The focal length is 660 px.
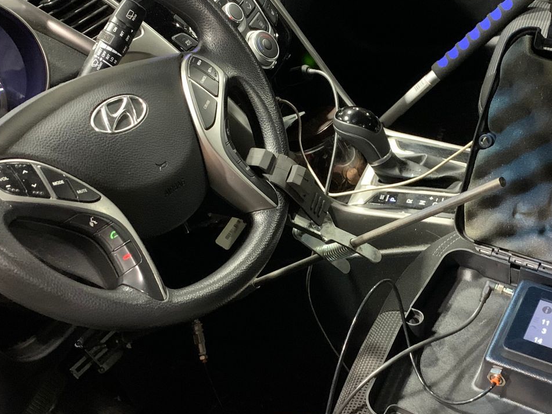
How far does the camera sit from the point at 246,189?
2.75 feet

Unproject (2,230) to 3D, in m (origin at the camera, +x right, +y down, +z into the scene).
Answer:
(-0.25, 0.02, 0.63)

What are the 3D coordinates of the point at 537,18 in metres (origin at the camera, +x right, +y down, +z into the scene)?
(0.44, -0.32, 1.10)

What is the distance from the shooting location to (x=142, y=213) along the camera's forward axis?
0.81 meters

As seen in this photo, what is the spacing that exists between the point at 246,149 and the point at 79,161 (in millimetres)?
300

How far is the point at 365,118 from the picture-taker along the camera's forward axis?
1.09m

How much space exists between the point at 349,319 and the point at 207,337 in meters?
0.28

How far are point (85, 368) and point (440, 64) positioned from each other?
84cm

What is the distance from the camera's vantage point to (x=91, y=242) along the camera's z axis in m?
0.73

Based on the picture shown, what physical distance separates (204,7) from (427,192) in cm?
48

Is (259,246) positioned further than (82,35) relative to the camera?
No

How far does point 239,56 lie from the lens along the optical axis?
2.88ft

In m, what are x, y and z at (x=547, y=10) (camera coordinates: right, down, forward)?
(0.47, -0.34, 1.12)

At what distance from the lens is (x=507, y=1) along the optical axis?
1206mm

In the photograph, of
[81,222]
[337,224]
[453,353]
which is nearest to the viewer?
[81,222]

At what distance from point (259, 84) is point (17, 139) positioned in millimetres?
312

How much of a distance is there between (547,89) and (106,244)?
0.65 meters

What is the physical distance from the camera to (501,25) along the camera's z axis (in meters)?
1.21

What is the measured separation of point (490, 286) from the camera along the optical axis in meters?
0.97

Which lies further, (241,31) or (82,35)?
(241,31)

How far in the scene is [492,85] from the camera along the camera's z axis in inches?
37.7

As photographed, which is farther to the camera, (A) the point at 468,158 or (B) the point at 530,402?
(A) the point at 468,158

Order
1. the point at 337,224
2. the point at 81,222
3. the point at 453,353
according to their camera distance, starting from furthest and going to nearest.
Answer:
the point at 337,224 > the point at 453,353 > the point at 81,222
